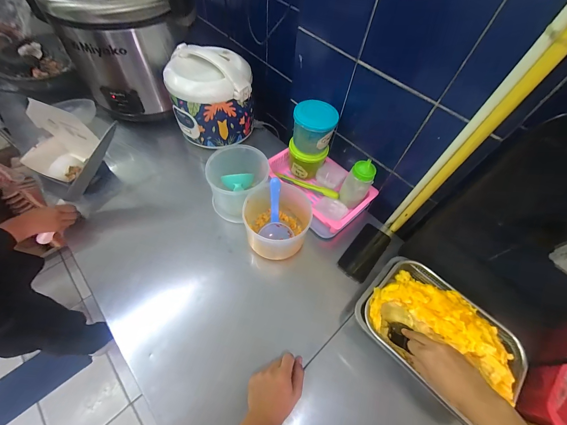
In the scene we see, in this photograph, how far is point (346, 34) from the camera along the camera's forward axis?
0.680m

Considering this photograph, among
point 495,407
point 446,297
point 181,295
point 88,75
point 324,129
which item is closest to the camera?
point 495,407

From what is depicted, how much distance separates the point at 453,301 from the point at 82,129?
1074mm

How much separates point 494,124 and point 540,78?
0.079 metres

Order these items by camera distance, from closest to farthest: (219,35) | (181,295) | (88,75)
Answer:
(181,295) < (88,75) < (219,35)

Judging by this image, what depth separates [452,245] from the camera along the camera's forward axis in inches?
25.95

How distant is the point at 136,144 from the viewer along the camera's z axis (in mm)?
931

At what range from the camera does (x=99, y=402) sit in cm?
120.5

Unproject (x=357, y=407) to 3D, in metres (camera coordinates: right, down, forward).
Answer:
(0.171, 0.452, 0.575)

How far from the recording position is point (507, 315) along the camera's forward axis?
1.994 ft

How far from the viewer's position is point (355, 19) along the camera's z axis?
65.7cm

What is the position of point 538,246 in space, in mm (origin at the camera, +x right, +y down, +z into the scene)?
(577, 78, 562)

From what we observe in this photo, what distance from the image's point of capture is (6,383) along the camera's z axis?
4.157ft

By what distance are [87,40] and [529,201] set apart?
3.927 ft

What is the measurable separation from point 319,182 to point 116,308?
0.623 meters

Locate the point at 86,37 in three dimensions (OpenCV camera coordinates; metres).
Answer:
(-0.550, -0.489, 0.692)

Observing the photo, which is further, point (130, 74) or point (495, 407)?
point (130, 74)

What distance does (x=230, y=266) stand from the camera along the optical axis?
63.9 centimetres

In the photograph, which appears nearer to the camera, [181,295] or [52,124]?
[181,295]

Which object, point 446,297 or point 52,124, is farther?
point 52,124

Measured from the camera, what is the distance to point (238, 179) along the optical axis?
73.6 centimetres

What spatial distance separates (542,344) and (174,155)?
4.173 ft

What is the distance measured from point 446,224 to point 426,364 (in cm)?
37.7
